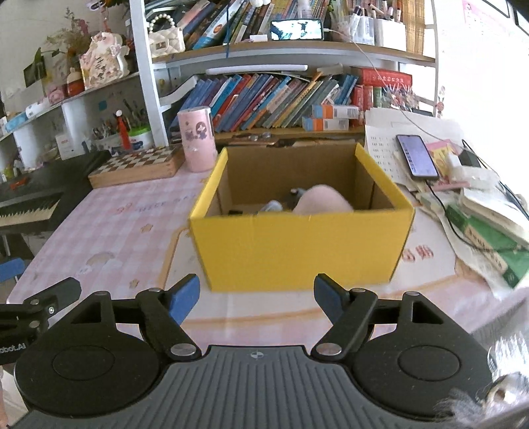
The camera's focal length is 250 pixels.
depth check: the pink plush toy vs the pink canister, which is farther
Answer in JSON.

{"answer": "pink canister"}

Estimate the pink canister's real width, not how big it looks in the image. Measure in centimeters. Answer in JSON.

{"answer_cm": 8.4}

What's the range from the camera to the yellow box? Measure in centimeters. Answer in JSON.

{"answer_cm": 25.4}

